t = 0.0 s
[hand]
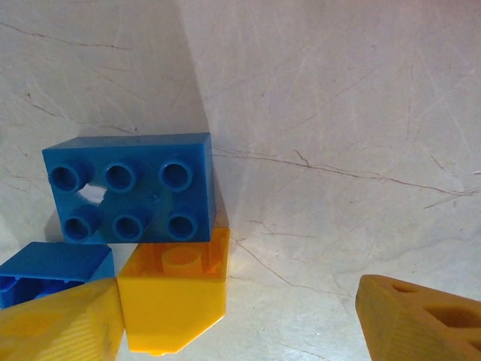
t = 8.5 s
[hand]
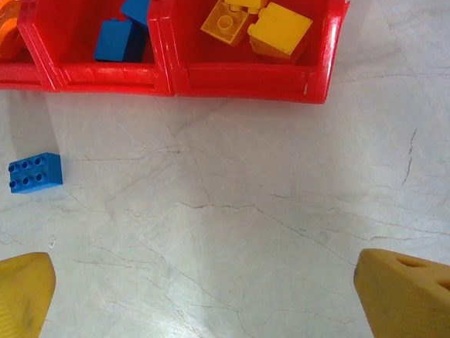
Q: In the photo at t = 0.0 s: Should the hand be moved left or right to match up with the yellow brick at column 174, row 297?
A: Going by the photo, left.
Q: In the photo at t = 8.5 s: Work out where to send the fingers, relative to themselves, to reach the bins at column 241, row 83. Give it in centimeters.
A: It needs 3.1 cm to the right, 1.7 cm up and 16.7 cm forward.
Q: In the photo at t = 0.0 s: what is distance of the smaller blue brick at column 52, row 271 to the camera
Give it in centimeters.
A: It's about 9.7 cm away.
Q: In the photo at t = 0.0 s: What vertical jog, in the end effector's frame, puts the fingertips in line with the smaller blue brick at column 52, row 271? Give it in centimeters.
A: Looks like 0.3 cm up.
